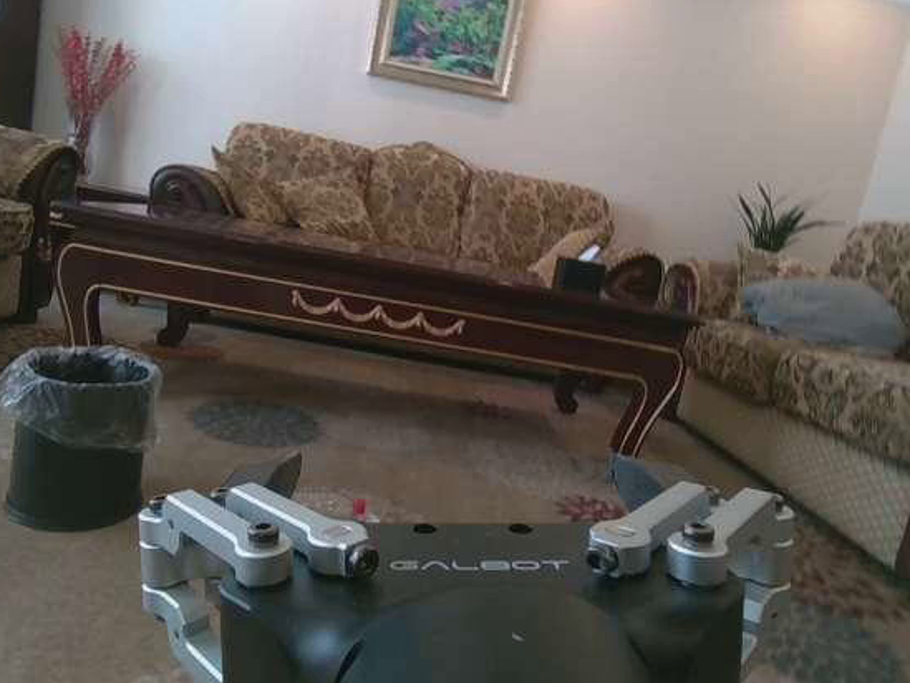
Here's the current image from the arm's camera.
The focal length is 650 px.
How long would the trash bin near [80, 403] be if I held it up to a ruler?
33.3 centimetres
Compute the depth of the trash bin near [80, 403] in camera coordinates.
104.5 centimetres
